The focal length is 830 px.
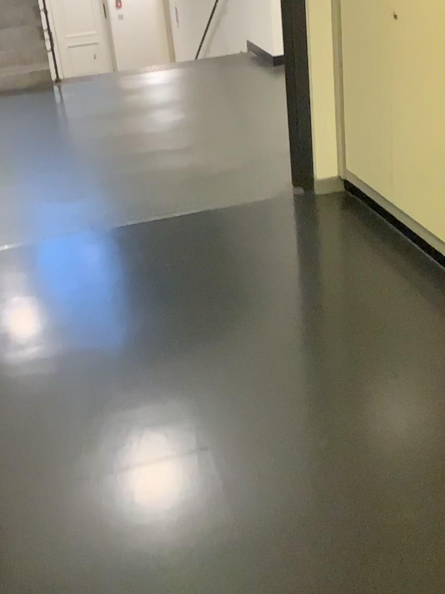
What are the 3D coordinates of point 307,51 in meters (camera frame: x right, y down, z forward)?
(0.40, -1.16, 3.88)

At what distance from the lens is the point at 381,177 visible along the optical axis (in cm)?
363

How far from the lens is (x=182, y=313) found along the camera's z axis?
3.17 meters

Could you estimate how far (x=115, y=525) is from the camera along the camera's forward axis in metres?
2.17

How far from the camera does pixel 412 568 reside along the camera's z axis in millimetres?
1938

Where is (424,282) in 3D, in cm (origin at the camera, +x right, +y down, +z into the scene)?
(78, -6, 322)

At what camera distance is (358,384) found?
2.62m

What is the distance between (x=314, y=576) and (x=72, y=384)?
116 centimetres

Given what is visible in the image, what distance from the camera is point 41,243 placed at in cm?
396

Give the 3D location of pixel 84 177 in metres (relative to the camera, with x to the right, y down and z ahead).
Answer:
(-0.82, -0.71, 4.86)

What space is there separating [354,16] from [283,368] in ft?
5.53

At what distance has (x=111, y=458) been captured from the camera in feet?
7.92

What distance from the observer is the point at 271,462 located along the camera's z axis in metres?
2.33

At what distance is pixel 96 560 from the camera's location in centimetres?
206

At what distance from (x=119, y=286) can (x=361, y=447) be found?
4.75 feet
